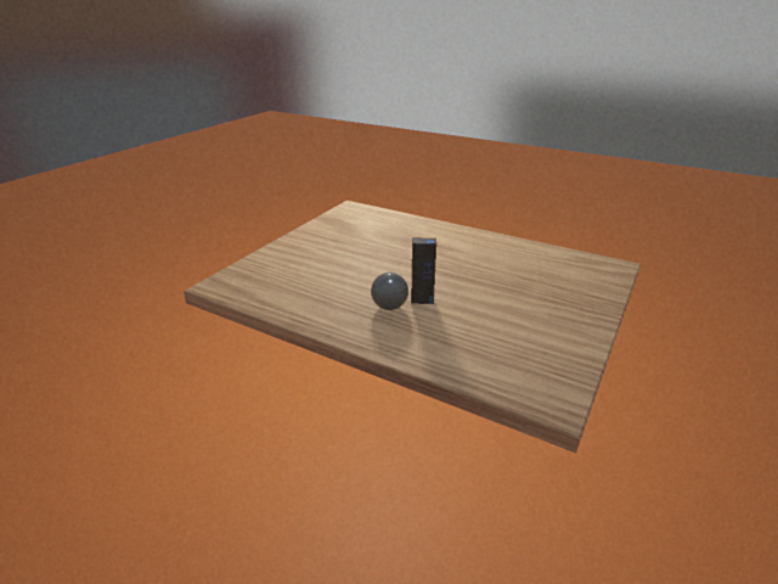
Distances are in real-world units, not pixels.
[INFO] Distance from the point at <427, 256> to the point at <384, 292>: 96mm
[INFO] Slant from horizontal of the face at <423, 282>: 90 degrees
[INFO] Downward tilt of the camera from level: 31 degrees
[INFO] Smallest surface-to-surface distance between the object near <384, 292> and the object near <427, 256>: 7mm
